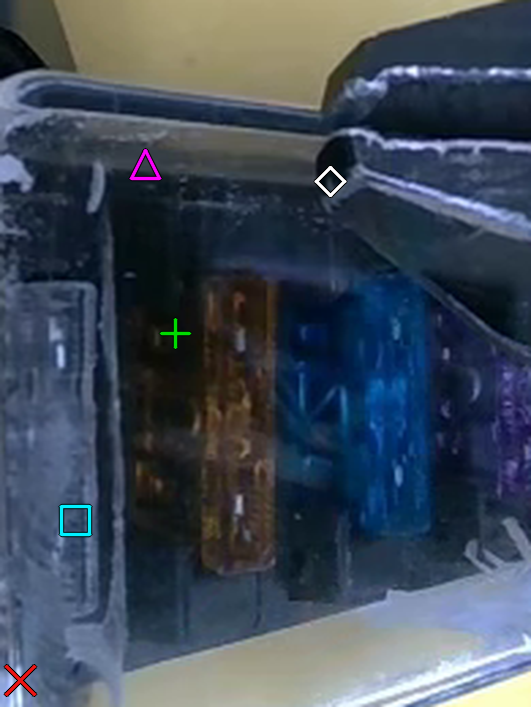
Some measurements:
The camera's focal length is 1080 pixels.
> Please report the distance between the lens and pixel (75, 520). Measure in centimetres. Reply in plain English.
From the look of it, pixel (75, 520) is 7.0 cm from the camera.
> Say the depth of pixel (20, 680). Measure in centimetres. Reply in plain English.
From the viewpoint of this photo, pixel (20, 680) is 6.2 cm away.
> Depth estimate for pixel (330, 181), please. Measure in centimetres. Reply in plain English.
Pixel (330, 181) appears at a camera distance of 6.9 cm.
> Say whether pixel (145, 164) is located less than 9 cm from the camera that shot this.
Yes.
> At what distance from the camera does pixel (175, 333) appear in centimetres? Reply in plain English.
Pixel (175, 333) has a depth from the camera of 6.8 cm.
